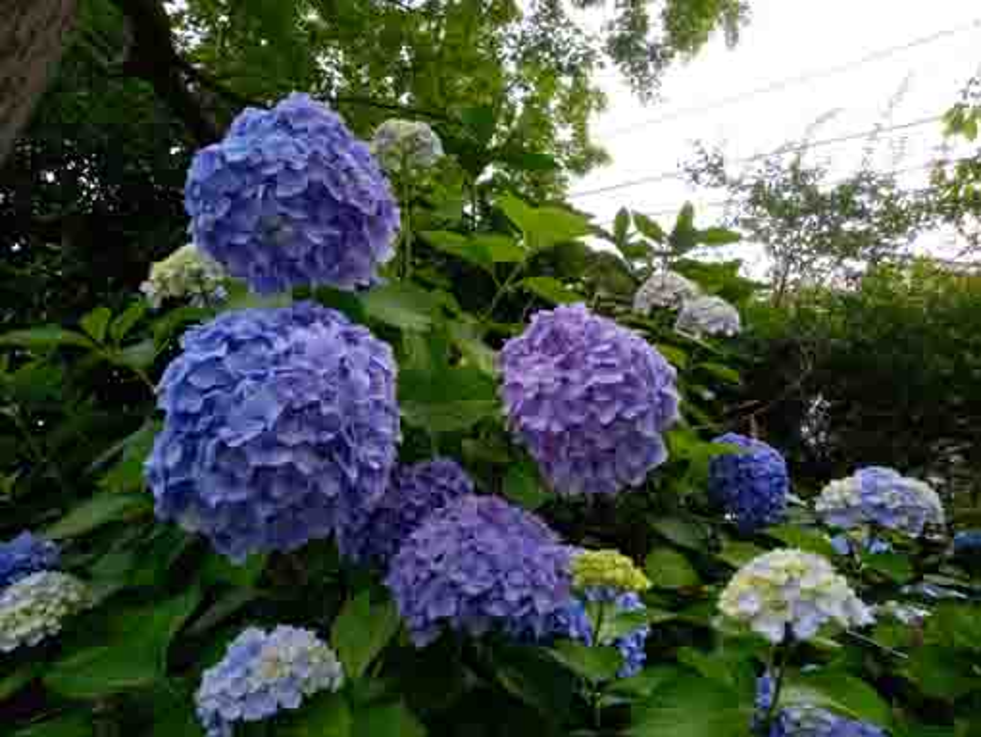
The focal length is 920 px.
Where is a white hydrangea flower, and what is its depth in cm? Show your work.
Pixel: (791, 597)
Edges: (724, 591), (870, 610)
Apparent span = √((870 − 724)² + (610 − 591)²) = 147 px
True span ≈ 12.3 cm
Distance = focal length × true span / apparent span = 920 × 12.3 / 147 = 77.0 cm
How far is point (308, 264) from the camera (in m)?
0.913
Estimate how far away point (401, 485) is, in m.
0.939
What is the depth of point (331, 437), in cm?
78.1
